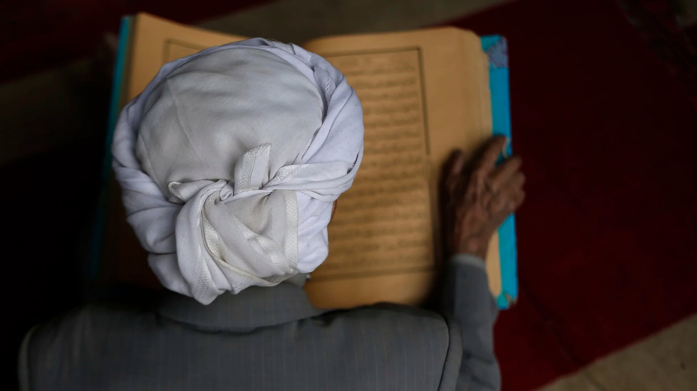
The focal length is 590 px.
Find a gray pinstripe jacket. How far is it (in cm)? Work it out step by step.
Pixel: (270, 341)
Edges: (19, 356), (490, 335)
Size in pixels = sqrt((490 - 19)^2 + (356 - 335)^2) = 471 px
Real size: about 50.7 cm
Distance = focal length * real size / size in pixels = 590 * 50.7 / 471 = 63.5 cm
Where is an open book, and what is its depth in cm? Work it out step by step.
Pixel: (395, 161)
Edges: (113, 92), (512, 217)
Size in pixels = sqrt((512 - 113)^2 + (217 - 92)^2) = 418 px
Real size: about 59.8 cm
Distance = focal length * real size / size in pixels = 590 * 59.8 / 418 = 84.4 cm
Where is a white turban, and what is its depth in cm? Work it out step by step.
Pixel: (237, 165)
Edges: (162, 282), (311, 53)
Size in pixels = sqrt((311 - 162)^2 + (282 - 53)^2) = 273 px
Real size: about 25.1 cm
Distance = focal length * real size / size in pixels = 590 * 25.1 / 273 = 54.2 cm
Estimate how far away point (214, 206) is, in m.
0.503
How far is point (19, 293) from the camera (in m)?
1.187
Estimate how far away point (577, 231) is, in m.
1.167
